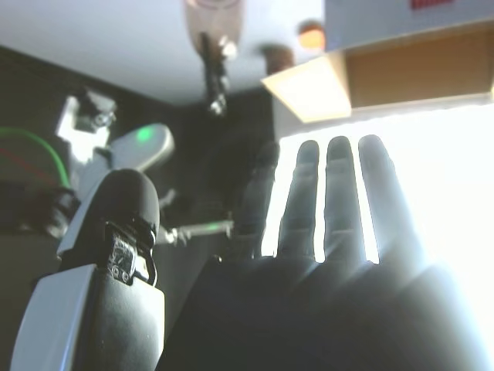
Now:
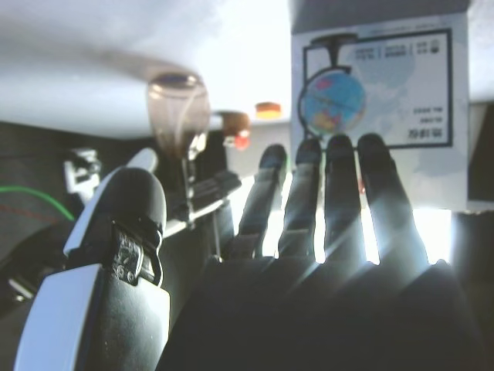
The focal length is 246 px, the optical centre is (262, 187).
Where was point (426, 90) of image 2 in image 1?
out of view
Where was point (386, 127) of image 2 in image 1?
out of view
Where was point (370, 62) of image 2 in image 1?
out of view
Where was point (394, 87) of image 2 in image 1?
out of view
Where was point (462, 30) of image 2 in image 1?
out of view
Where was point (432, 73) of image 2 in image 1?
out of view
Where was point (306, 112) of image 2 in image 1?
out of view
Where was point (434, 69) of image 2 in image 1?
out of view
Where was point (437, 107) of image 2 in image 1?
out of view
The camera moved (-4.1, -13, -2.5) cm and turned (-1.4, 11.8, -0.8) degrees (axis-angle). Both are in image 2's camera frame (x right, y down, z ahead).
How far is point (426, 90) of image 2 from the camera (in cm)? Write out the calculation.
Same point in image 1: out of view, so can't triangulate
Estimated depth ~ 21.2 cm
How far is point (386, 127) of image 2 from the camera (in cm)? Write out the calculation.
Same point in image 1: out of view, so can't triangulate
Estimated depth ~ 22.1 cm
